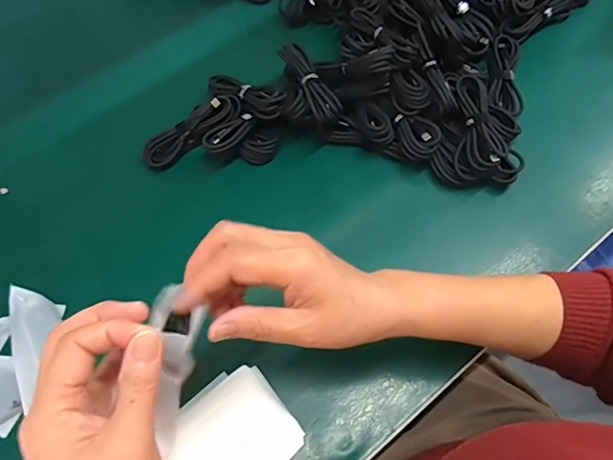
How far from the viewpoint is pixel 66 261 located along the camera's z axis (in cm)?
46.3

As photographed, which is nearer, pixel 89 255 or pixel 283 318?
pixel 283 318

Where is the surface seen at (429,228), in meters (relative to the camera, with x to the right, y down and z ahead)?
(0.131, -0.001, 0.483)

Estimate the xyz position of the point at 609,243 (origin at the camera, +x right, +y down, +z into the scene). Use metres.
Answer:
(0.814, 0.037, 1.224)

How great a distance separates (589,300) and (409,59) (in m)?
0.290

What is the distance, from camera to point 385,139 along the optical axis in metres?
0.475

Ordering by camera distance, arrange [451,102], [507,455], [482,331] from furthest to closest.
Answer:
[451,102], [482,331], [507,455]

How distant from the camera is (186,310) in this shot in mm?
268

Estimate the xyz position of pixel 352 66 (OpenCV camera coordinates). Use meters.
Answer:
(0.048, -0.172, 0.481)

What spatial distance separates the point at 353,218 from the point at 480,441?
0.290 metres

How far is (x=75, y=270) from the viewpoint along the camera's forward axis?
0.460 m

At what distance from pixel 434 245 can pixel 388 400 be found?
0.176 m

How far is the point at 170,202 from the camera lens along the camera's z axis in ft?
1.699

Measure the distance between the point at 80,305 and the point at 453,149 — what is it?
0.410m

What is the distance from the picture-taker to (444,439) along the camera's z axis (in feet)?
1.362

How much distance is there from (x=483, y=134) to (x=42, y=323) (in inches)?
17.61

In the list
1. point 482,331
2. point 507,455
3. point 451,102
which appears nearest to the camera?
point 507,455

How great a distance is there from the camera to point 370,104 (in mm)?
488

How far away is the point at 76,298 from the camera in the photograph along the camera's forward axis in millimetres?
444

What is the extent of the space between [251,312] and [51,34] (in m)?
0.538

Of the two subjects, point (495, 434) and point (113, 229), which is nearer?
point (495, 434)

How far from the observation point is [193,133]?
48.8cm

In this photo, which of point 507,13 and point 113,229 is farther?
point 507,13
